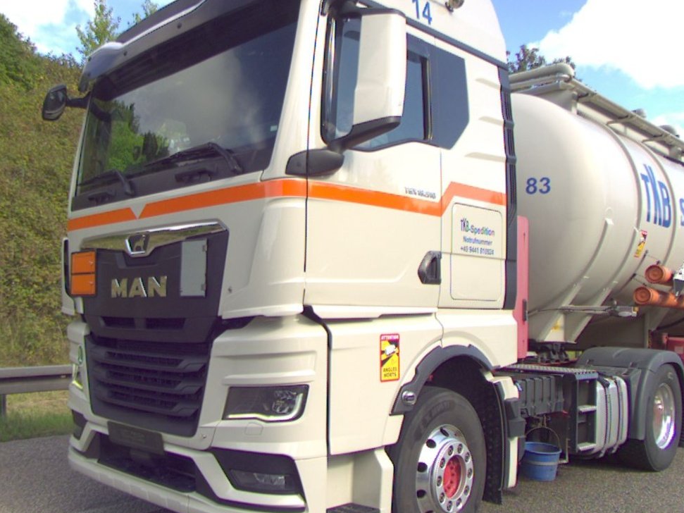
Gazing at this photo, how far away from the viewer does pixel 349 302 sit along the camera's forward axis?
365cm

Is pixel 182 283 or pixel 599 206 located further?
pixel 599 206

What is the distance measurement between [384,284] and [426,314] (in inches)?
17.4

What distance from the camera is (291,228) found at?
345cm

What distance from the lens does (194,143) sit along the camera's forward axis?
4.33 m

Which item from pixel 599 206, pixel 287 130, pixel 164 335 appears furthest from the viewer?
pixel 599 206

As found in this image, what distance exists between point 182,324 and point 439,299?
4.98 ft

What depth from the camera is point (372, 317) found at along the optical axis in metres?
3.83

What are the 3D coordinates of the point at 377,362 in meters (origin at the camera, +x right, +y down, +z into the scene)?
(0.18, 0.54, 3.77)

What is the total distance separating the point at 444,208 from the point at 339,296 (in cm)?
102

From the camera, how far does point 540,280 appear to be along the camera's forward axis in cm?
662

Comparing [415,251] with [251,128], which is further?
[415,251]

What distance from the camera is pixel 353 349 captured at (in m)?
3.64

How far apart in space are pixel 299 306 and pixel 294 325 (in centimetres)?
12

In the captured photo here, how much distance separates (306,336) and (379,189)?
0.89 metres

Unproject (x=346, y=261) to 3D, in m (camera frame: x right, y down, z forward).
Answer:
(0.01, 0.03, 3.66)

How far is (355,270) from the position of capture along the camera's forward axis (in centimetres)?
371

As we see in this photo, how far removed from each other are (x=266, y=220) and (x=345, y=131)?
682 mm

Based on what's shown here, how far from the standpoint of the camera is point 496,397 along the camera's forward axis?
488 centimetres

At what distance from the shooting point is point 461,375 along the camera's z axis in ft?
16.8

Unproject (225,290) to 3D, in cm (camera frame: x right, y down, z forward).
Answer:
(-63, 17, 370)

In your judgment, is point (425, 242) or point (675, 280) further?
point (675, 280)

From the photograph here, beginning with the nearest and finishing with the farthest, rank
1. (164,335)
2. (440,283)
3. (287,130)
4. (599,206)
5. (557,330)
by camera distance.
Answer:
(287,130), (164,335), (440,283), (599,206), (557,330)
